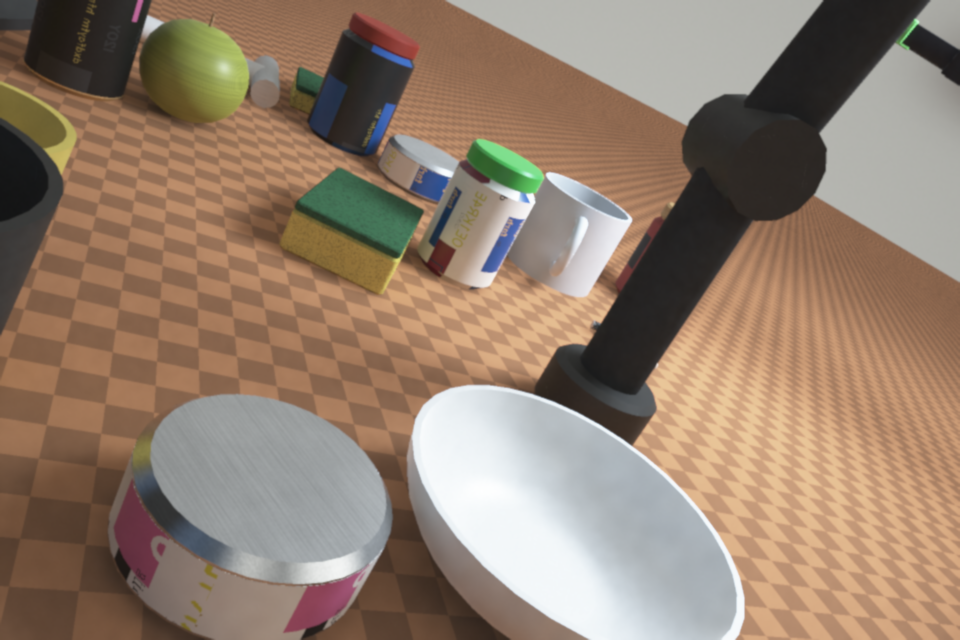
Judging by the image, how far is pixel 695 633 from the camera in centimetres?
29.3

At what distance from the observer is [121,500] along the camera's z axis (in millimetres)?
225

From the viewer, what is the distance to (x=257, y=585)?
0.210m

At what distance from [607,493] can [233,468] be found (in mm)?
189

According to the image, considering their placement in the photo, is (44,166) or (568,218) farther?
(568,218)

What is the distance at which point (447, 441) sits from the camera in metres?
0.332

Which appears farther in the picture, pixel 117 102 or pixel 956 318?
pixel 956 318

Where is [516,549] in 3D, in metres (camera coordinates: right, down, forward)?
(0.015, 0.097, 0.320)

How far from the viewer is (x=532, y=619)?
0.778 ft

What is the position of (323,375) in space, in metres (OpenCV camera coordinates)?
(-0.077, 0.027, 0.374)

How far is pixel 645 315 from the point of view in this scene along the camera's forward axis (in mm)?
421

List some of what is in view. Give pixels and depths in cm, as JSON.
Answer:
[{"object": "mug", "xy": [558, 227], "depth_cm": 65.1}, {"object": "can", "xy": [417, 167], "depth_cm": 69.9}]

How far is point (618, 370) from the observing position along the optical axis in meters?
0.433

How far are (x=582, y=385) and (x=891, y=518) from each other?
31.3 centimetres

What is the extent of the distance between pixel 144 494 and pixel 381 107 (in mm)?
562

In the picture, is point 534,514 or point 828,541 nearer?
point 534,514

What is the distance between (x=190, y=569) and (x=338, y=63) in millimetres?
585

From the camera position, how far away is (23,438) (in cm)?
25.4
